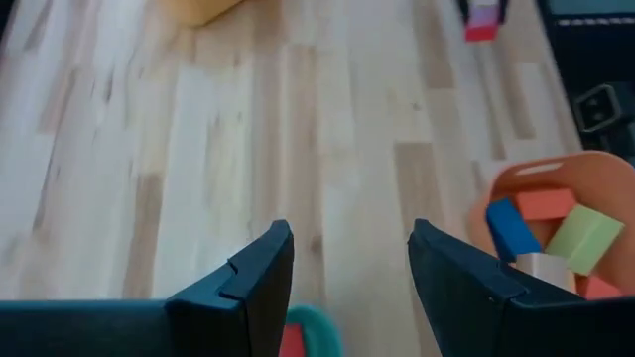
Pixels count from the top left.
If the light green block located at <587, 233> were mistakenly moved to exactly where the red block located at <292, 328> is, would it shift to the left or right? left
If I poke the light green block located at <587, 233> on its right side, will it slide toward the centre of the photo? yes
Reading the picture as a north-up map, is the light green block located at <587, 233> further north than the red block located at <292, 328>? yes
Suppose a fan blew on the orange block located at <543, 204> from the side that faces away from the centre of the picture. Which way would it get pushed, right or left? left
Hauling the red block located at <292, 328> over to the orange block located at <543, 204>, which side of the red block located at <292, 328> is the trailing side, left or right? left
